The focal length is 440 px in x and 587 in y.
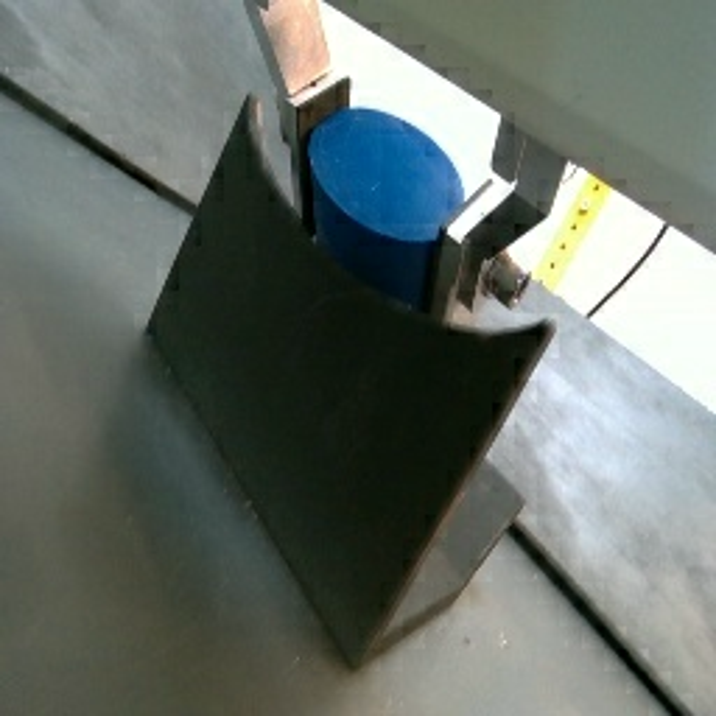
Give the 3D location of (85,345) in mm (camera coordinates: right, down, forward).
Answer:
(-79, -4, 130)

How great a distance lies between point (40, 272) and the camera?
0.469ft

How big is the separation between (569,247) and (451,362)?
1.510 ft

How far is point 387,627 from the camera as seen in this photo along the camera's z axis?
115 millimetres

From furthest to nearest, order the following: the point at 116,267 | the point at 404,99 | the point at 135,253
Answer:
the point at 404,99
the point at 135,253
the point at 116,267

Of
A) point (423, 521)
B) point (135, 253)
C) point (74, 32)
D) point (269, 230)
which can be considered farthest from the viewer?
point (74, 32)

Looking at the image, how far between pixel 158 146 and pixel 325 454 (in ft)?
1.051

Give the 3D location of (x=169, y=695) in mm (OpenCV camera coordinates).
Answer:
(-30, 41, 71)

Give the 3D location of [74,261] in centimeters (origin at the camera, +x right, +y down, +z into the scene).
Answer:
(-10.6, -2.9, 16.6)

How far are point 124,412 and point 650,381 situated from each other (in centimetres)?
40.8

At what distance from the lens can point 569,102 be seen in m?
0.065

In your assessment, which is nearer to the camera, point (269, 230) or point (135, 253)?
point (269, 230)

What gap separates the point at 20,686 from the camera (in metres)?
0.059

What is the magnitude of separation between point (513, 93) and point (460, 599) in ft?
0.478

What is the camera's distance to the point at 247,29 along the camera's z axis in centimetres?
46.2

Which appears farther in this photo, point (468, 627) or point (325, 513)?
point (468, 627)

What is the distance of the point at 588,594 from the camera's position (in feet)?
0.889

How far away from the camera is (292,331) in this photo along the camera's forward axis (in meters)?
0.127

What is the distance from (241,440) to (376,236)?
2.40 inches

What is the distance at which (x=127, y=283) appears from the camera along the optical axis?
0.185 meters

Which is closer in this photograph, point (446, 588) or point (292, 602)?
point (292, 602)

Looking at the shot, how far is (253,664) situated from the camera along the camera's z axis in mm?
87

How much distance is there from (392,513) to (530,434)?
0.264 metres
